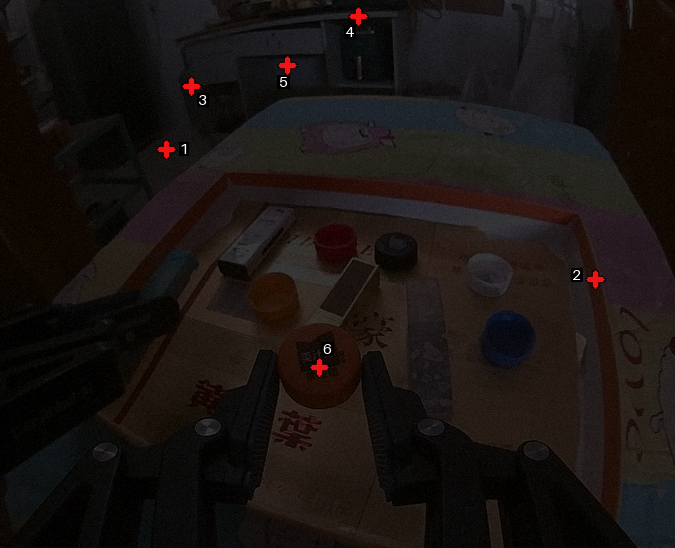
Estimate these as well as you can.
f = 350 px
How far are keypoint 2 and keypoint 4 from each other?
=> Approximately 1.495 m
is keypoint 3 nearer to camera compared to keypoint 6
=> No
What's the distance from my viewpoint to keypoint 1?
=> Approximately 2.149 m
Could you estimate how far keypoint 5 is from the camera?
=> Approximately 1.719 m
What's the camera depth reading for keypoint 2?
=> Approximately 0.174 m
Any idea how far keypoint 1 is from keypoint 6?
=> Approximately 2.533 m
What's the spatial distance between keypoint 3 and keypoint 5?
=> Approximately 0.624 m
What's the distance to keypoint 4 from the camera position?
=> Approximately 1.188 m
